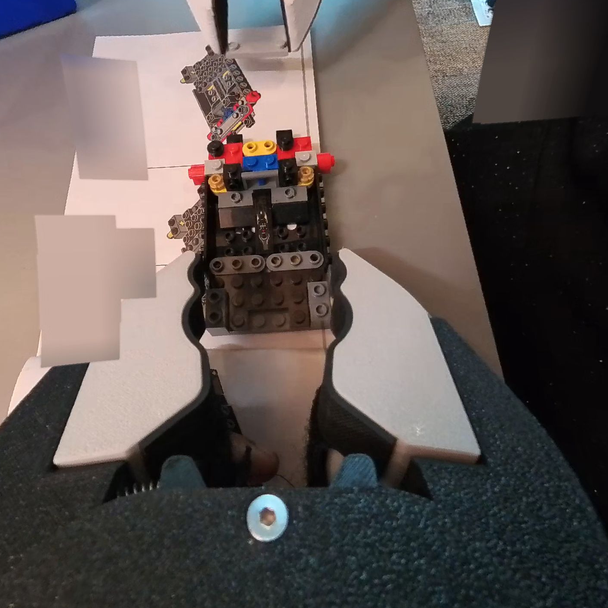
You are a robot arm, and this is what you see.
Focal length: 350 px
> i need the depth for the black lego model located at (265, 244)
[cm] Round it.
15 centimeters
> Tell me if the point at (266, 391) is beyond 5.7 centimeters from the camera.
Yes
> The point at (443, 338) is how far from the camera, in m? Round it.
0.09 meters
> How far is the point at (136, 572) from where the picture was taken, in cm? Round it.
5 centimeters
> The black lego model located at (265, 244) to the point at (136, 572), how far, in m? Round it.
0.12 meters
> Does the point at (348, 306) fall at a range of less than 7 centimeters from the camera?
No
